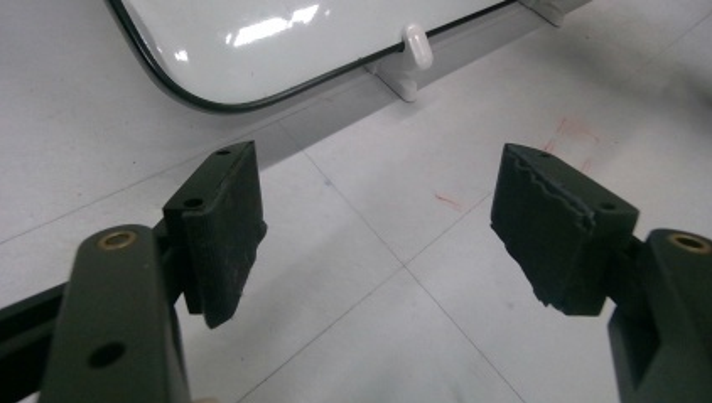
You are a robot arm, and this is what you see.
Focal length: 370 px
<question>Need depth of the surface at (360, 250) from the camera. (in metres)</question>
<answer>Close to 0.152 metres.</answer>
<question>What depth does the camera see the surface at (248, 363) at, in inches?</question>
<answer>The surface at (248, 363) sits about 4.8 inches away.</answer>
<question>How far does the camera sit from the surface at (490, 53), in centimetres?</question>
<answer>24.8 centimetres, roughly.</answer>
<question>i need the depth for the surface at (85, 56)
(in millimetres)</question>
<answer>The camera is 177 millimetres from the surface at (85, 56).</answer>
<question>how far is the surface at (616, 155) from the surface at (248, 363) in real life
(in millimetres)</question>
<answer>About 231 millimetres.</answer>
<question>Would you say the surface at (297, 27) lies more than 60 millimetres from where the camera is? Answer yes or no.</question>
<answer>yes</answer>
